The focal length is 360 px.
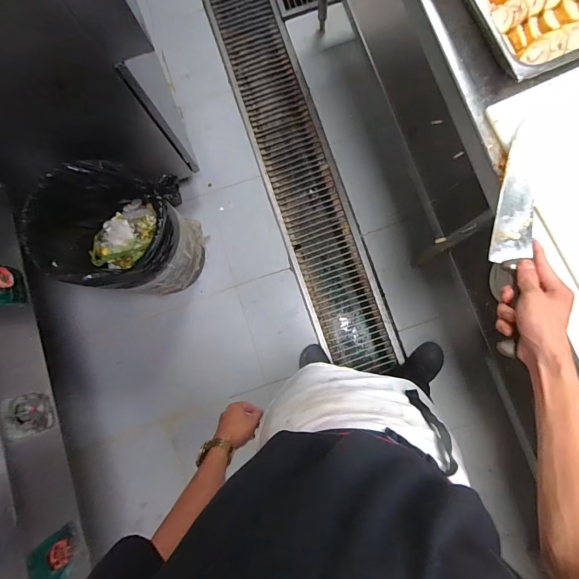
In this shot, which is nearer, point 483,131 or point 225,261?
point 483,131

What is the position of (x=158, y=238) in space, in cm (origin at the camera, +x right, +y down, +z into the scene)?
(-35.6, -13.9, 100.8)

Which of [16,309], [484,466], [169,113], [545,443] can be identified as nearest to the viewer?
[545,443]

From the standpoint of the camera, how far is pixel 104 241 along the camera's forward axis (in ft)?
4.310

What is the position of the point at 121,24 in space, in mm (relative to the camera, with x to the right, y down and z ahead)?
(-352, -563, 783)

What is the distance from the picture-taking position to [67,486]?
87.4 cm

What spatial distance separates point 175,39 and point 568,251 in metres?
2.010

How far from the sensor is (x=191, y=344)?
1.567 metres

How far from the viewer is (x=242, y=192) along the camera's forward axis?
155.0 centimetres

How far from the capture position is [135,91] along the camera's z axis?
962 mm

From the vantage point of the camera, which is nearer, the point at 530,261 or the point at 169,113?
the point at 530,261

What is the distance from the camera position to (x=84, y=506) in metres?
1.364

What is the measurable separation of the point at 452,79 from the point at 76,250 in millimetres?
1183

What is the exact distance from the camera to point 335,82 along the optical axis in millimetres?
1546

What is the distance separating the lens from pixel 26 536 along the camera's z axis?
0.755m

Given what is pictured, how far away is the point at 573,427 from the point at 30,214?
128.5cm

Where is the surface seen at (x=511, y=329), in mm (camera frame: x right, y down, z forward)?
(304, 55, 470)

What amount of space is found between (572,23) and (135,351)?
5.376 feet

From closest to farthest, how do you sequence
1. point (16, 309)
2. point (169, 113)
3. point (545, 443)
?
point (545, 443), point (16, 309), point (169, 113)

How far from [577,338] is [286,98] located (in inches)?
62.87

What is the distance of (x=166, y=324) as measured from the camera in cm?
156.2

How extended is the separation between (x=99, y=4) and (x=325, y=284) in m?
1.202

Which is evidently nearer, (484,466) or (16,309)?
(16,309)
